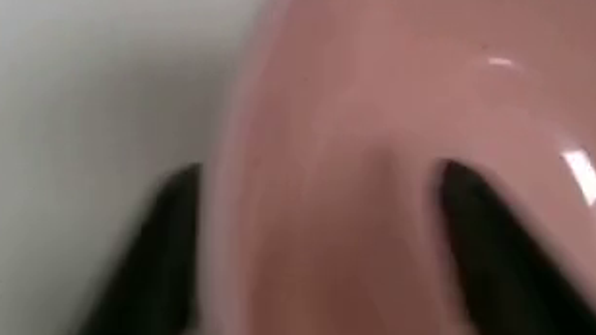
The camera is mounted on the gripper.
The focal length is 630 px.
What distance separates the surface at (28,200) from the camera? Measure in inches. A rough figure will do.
6 inches, roughly.
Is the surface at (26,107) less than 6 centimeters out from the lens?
No
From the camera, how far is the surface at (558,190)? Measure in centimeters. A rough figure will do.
Somewhere near 16 centimeters.
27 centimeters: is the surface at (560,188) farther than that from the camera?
No
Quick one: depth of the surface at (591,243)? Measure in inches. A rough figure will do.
Close to 7 inches.
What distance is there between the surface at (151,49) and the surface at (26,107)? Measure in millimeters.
~36 millimeters
